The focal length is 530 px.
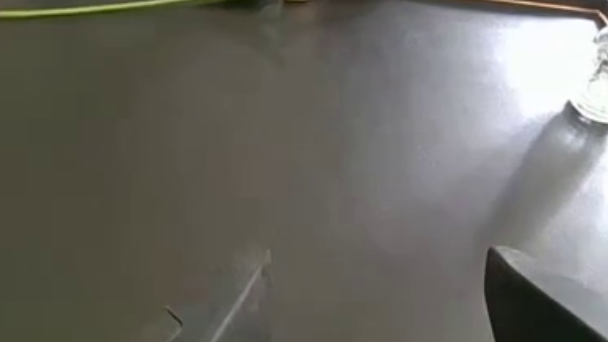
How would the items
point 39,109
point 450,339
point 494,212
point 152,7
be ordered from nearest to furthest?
1. point 450,339
2. point 494,212
3. point 39,109
4. point 152,7

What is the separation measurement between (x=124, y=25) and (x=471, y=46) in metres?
0.363

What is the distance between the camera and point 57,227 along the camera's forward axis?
13.89 inches

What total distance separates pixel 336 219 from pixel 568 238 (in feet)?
0.574

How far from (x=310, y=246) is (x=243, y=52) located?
243 mm

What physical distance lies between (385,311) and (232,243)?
0.356 feet

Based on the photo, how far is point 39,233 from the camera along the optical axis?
348 millimetres

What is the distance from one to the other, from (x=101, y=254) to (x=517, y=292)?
0.300 meters

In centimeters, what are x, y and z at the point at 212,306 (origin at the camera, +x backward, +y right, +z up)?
(-7.7, -1.3, -1.9)

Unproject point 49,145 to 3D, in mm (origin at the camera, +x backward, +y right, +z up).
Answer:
(-407, -185, 18)

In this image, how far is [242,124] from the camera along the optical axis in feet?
1.455

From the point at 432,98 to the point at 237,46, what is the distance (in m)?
0.197

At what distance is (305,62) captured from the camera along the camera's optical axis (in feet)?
1.711

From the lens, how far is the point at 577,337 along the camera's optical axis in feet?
0.232

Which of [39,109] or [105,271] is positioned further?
[39,109]

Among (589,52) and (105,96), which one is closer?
(105,96)

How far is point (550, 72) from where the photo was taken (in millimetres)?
557

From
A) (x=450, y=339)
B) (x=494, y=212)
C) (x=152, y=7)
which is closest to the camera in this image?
(x=450, y=339)

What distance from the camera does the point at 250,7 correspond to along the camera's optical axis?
0.591 metres

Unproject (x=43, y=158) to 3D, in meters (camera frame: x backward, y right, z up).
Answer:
(-0.396, -0.185, 0.009)

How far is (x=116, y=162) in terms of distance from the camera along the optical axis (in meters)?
0.400

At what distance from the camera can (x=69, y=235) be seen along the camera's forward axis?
348mm
